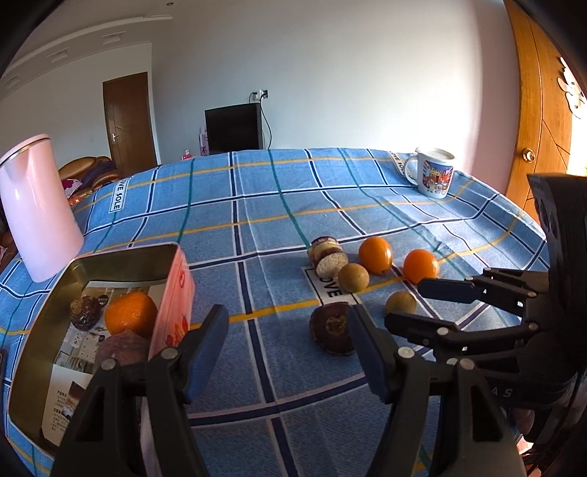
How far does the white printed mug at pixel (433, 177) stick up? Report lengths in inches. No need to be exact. 3
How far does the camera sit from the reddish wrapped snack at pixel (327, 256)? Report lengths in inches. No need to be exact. 8
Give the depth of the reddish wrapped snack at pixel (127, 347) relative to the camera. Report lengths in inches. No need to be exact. 4
